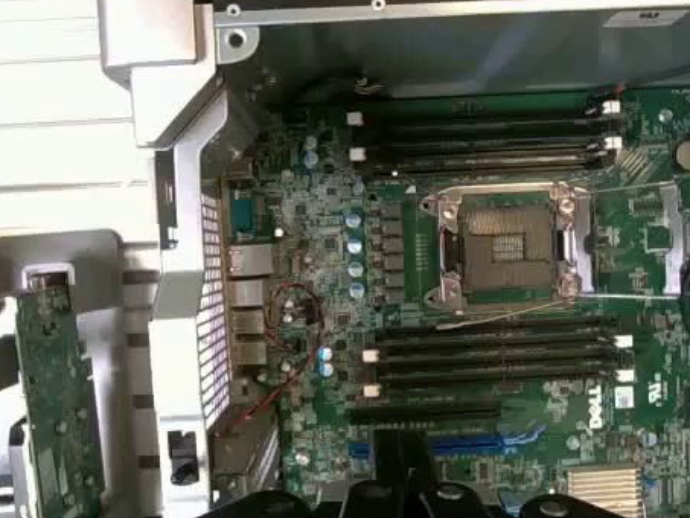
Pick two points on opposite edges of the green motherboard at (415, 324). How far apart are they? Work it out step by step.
Actual size ~ 24.9 cm
Edge pixels: (268, 327), (679, 319)
Apparent size = sqrt((679 - 268)**2 + (327 - 319)**2) = 411 px
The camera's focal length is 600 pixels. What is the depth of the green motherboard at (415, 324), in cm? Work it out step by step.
Distance = focal length * actual size / apparent size = 600 * 24.9 / 411 = 36.4 cm
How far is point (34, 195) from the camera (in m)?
0.378
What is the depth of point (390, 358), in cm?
35.8
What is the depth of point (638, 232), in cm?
35.9
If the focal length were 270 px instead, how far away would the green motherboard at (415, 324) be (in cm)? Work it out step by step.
Distance = focal length * actual size / apparent size = 270 * 24.9 / 411 = 16.4 cm
